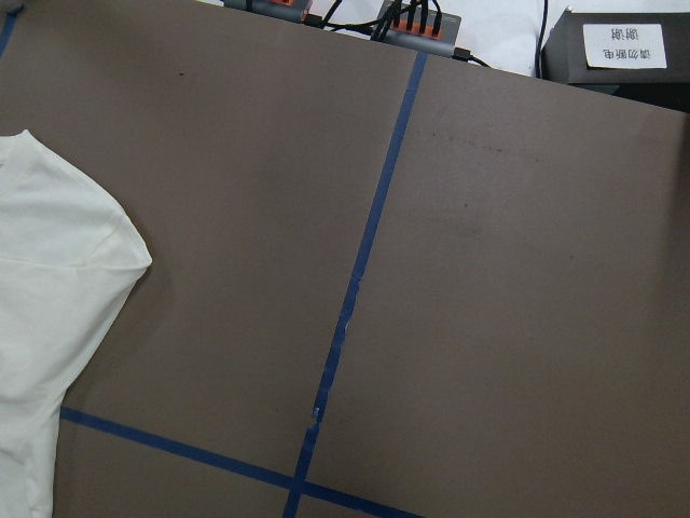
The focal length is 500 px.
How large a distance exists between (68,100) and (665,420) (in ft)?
1.972

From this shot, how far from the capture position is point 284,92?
469mm

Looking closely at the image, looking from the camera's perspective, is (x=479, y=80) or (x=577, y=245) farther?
(x=479, y=80)

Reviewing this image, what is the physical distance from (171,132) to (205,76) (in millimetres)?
63

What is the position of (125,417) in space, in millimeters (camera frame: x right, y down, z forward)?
(-185, 134, 419)

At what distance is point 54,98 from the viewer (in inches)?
18.75

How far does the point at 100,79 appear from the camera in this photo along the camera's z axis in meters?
0.478

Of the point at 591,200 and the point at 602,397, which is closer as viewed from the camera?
the point at 602,397

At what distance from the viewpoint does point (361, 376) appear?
1.374 ft

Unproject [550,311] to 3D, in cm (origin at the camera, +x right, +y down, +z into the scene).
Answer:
(17.4, 4.6, 42.4)

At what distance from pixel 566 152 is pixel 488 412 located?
240mm

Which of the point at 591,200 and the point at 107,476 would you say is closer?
the point at 107,476

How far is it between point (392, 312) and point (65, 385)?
0.282 m

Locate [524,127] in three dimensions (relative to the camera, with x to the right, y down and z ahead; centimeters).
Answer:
(16.3, -11.8, 45.5)

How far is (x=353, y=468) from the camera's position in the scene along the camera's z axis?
1.329ft

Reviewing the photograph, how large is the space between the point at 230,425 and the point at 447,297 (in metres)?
0.212

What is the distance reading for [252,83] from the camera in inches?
18.58

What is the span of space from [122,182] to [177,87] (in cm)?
10.4

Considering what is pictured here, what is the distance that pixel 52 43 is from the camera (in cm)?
48.7

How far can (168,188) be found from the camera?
456mm

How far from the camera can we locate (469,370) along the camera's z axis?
16.42 inches
